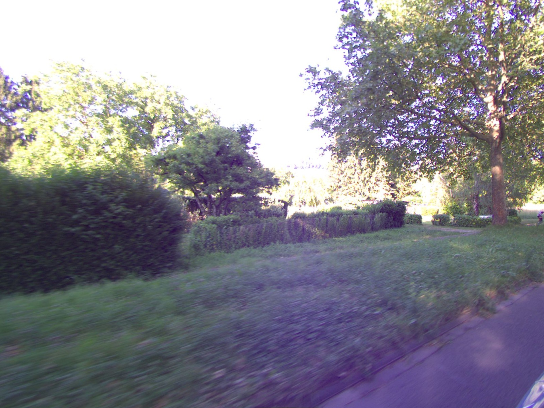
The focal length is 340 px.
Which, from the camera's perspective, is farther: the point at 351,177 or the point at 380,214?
the point at 351,177

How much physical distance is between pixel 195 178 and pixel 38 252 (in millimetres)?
11057

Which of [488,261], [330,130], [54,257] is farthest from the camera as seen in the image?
[330,130]

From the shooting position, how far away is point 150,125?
39886mm

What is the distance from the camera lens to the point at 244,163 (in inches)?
734

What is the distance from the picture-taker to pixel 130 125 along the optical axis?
117 ft

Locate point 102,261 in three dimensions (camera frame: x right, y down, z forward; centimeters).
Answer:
(-440, 144, 901)

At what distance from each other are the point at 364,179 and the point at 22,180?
223 ft

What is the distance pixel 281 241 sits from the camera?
1628 cm

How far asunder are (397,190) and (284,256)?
63.8 meters

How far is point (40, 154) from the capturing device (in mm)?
36375

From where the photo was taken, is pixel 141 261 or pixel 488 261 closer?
pixel 488 261

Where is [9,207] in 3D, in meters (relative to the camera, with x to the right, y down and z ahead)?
(-5.92, 0.07, 7.91)

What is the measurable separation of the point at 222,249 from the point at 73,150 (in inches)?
1363

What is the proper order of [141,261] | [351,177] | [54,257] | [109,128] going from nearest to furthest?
1. [54,257]
2. [141,261]
3. [109,128]
4. [351,177]

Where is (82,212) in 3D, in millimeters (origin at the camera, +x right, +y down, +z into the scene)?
(-4664, 204, 8549)

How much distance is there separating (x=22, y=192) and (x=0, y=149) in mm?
49410

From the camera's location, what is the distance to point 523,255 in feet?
24.9

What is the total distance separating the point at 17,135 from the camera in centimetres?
4955

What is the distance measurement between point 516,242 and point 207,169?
1397 centimetres

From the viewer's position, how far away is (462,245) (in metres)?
8.54

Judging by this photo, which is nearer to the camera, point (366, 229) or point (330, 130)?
point (330, 130)

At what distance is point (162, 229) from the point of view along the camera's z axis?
9.92 m
